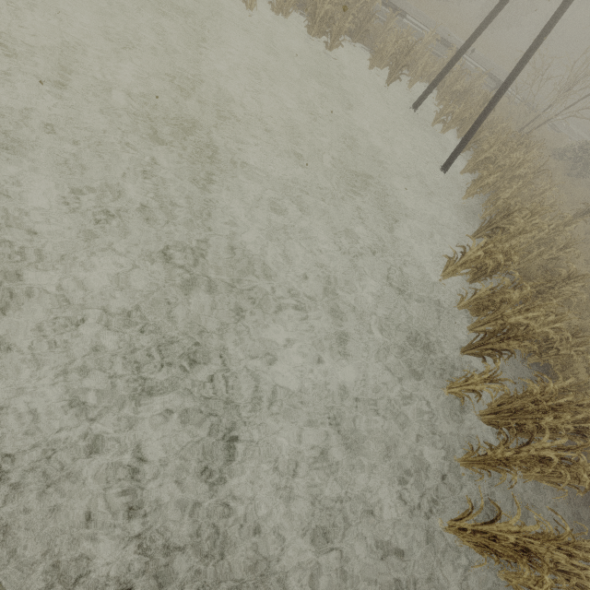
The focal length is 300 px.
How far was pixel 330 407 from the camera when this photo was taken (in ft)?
16.7

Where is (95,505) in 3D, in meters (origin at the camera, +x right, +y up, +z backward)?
(-2.27, -2.40, -3.36)

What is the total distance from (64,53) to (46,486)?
8.27 metres

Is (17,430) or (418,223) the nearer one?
(17,430)

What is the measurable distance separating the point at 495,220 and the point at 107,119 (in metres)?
10.7

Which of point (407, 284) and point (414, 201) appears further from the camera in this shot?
point (414, 201)

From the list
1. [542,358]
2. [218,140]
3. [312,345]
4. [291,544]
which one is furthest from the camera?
[542,358]

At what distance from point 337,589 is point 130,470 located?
3164 mm

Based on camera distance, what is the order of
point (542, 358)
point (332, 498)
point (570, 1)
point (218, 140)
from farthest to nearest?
point (570, 1), point (542, 358), point (218, 140), point (332, 498)

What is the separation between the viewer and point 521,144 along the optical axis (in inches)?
503

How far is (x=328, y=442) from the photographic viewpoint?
4.80 m

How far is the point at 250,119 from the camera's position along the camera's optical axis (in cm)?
805

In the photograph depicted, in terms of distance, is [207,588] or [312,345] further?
[312,345]

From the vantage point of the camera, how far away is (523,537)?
12.6 feet

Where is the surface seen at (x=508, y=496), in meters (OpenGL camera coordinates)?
(4.19, -3.96, -5.80)

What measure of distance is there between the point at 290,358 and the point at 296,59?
11.4 metres

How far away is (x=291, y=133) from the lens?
859 centimetres

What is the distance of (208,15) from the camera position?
382 inches

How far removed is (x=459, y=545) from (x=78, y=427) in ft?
20.1

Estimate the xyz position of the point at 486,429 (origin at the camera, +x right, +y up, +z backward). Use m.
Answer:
(4.13, -2.90, -6.37)

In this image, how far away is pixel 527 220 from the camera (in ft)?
29.1

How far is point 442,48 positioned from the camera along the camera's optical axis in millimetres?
19531
